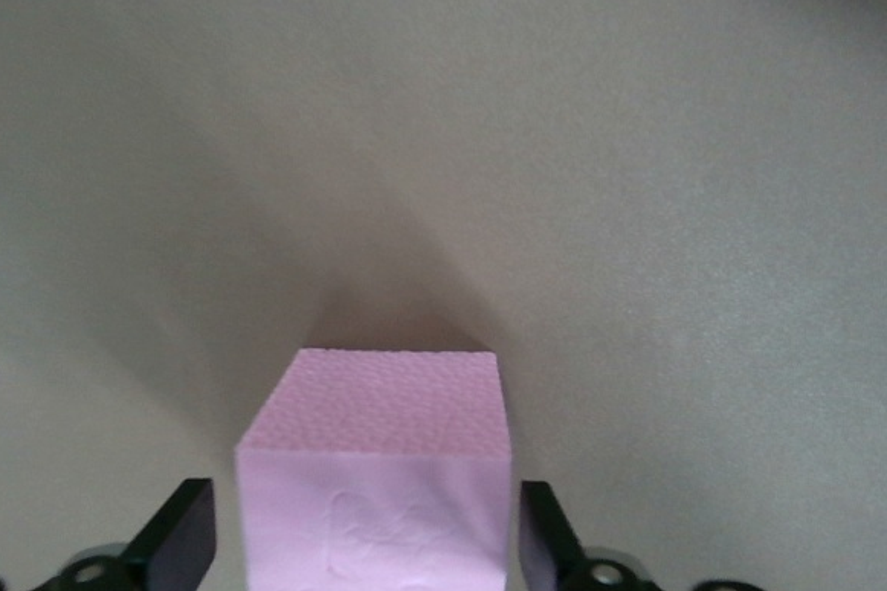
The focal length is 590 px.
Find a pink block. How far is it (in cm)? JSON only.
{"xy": [373, 458], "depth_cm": 12.2}
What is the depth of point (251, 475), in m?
0.125
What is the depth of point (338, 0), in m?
0.154
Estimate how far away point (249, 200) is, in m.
0.171
